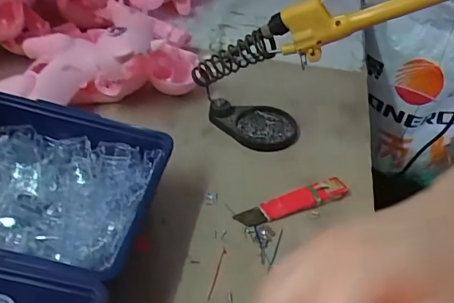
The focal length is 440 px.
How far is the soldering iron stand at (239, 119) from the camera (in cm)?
43.8
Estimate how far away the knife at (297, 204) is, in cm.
39.1
